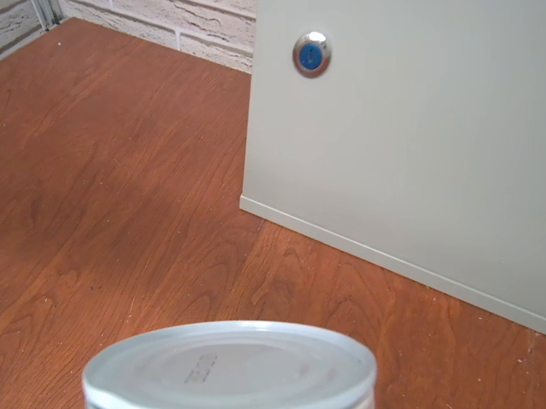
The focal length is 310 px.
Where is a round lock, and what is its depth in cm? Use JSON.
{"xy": [311, 53], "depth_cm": 20.4}
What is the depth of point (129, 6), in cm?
55.2
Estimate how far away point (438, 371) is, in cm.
27.4
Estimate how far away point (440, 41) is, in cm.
17.2
